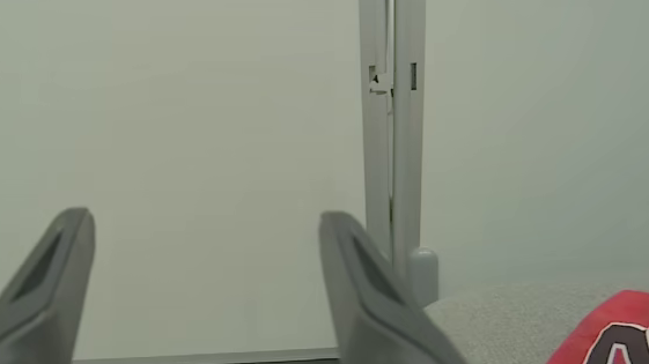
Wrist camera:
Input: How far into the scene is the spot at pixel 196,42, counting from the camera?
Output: 71.7 centimetres
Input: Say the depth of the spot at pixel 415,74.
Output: 77.1 centimetres
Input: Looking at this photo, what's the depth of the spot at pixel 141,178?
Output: 76.4 centimetres
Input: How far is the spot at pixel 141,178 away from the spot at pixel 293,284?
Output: 27.2 centimetres
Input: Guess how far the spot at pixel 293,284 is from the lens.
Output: 84.7 centimetres
